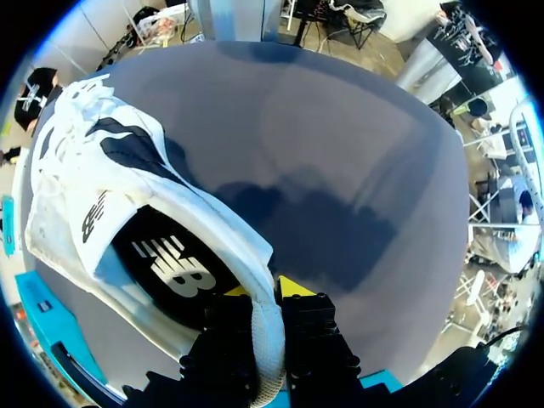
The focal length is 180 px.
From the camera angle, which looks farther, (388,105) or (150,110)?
(388,105)

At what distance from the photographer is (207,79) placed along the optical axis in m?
0.216

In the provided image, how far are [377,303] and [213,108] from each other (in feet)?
1.278

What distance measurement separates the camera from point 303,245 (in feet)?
0.714

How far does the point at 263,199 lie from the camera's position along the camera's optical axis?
0.216m

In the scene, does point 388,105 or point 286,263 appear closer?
point 286,263

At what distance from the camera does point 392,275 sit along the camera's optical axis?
8.98 inches

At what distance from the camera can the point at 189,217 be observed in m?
0.076

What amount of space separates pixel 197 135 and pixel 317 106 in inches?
6.89

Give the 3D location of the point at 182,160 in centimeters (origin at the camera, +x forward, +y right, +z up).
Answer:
(20.9, -11.6, 6.3)

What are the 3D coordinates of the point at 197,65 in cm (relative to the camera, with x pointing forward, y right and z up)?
(21.5, -12.5, 24.3)

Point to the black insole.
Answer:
[174,268]

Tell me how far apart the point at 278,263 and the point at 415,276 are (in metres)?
0.263

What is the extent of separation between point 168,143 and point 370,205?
295mm

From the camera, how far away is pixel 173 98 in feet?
0.691

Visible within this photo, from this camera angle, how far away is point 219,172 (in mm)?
213

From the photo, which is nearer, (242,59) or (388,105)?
(242,59)

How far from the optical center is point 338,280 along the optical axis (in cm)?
22.0
